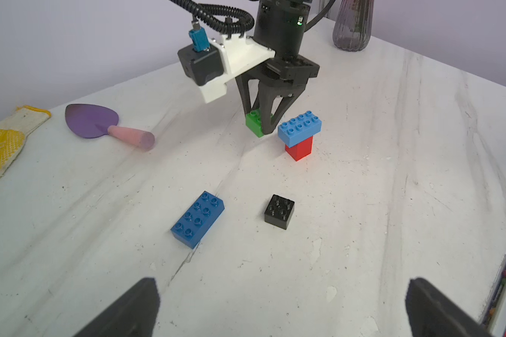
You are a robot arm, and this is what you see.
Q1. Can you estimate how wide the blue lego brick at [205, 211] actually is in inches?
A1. Roughly 1.3 inches

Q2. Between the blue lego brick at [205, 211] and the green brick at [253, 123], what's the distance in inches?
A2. Roughly 5.0 inches

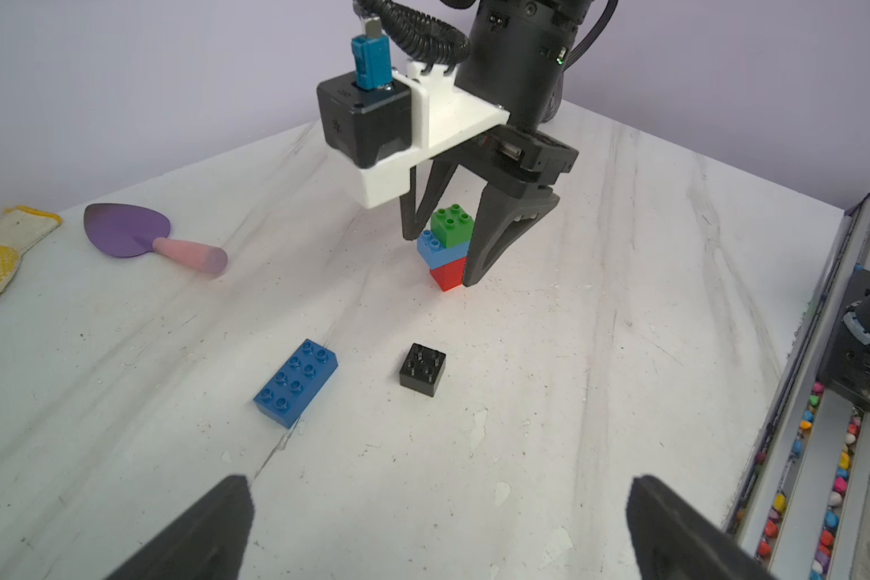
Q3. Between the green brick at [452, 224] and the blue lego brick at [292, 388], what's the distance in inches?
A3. Roughly 7.7 inches

